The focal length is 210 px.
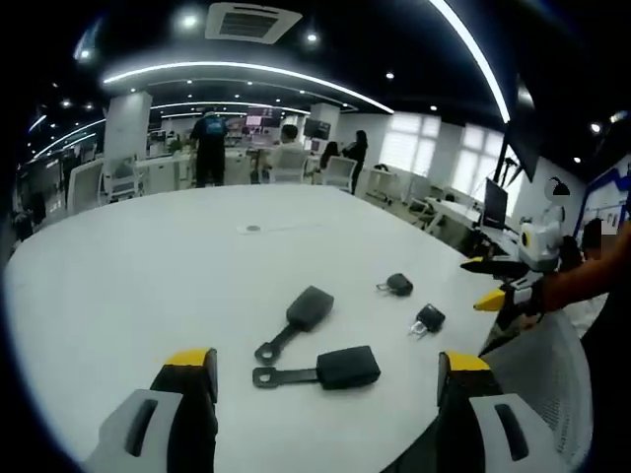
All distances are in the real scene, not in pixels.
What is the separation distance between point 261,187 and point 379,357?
3.468ft

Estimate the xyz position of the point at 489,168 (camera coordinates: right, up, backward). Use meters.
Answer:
(3.925, 2.008, -3.498)

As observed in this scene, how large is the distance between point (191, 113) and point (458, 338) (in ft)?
22.312

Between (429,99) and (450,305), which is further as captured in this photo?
(429,99)

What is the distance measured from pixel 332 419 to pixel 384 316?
222 mm

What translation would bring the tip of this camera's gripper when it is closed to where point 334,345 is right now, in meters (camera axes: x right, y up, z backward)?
(0.012, -0.083, -0.179)

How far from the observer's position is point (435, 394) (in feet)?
0.732

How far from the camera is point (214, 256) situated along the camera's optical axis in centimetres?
43.3

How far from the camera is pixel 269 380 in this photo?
21.9cm

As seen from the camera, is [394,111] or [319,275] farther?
[394,111]

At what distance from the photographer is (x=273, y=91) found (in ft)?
15.430

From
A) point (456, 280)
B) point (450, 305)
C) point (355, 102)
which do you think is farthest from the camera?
point (355, 102)

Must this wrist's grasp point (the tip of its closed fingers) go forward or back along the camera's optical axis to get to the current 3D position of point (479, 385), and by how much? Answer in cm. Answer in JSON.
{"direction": "back", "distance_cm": 5.7}

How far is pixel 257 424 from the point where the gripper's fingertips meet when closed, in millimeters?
162

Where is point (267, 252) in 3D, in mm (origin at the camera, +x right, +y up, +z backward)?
(-138, -1, -497)

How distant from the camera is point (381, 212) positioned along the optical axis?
108.3cm

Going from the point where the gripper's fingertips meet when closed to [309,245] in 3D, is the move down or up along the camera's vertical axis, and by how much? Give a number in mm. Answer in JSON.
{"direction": "up", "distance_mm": 76}

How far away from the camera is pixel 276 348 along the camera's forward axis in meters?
0.262

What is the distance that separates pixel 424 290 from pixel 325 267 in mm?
256

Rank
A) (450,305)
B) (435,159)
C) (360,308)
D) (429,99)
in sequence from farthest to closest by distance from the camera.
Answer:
(435,159) → (429,99) → (450,305) → (360,308)

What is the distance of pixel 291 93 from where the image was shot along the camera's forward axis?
498.4 cm

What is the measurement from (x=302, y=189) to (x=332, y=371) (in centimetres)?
113.6

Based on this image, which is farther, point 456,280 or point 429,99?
point 429,99

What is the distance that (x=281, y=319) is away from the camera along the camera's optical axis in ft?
1.055

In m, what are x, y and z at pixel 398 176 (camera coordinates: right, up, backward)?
(1.975, 2.004, -5.033)

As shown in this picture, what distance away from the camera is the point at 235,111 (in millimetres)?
4723
